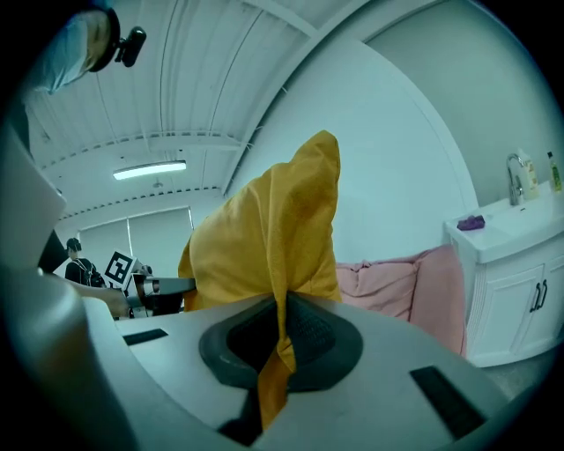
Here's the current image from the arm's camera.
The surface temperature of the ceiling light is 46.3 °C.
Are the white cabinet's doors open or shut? The cabinet doors are shut.
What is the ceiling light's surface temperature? 46.3 °C
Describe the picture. A gripper holds a yellow cushion-like fabric item in a room with a pink padded seat or cushion and a white sink cabinet.
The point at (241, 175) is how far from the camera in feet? 8.6 feet.
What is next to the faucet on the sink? A soap-like bottle
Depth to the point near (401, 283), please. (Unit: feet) 1.0 feet.
